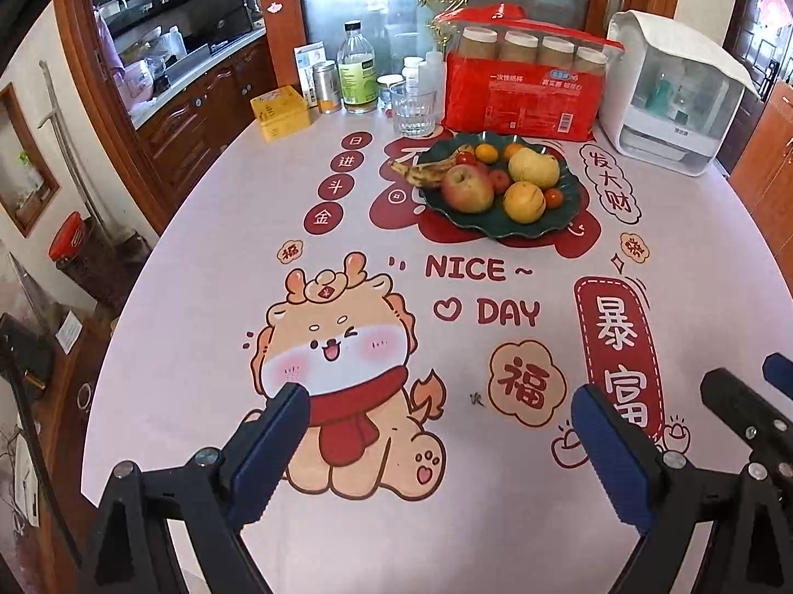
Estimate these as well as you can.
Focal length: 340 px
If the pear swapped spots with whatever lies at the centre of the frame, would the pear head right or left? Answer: left
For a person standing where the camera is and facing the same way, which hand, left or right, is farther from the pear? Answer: left
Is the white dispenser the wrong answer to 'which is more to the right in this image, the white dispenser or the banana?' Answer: no
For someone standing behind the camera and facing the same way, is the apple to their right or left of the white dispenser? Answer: left
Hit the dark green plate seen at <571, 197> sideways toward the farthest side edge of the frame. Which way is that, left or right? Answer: left
